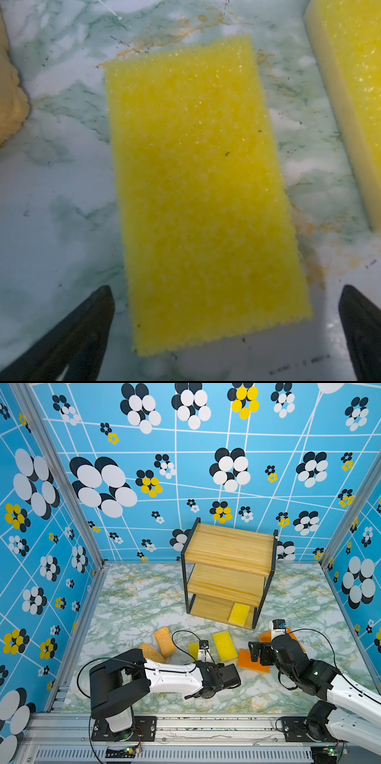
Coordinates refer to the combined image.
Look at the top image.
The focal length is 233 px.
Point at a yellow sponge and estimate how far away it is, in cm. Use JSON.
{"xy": [202, 195], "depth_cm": 9.6}
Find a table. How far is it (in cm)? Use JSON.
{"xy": [22, 259], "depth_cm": 11.2}
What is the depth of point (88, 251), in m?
0.112
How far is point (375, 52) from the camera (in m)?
0.104
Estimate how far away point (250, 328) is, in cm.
8.7
